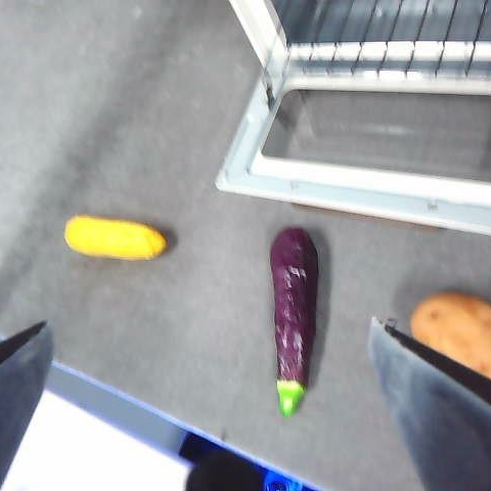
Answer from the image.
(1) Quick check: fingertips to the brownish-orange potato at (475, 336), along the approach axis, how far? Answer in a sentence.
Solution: The gripper's remaining advance to be level with the brownish-orange potato at (475, 336) is 0.160 m.
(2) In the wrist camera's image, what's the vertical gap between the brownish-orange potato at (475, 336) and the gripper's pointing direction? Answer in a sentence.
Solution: In the end effector frame, the vertical misalignment between the approach axis and the brownish-orange potato at (475, 336) is 0.103 m down.
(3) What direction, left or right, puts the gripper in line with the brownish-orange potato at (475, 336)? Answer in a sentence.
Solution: Relative to the gripper, the brownish-orange potato at (475, 336) is on the right.
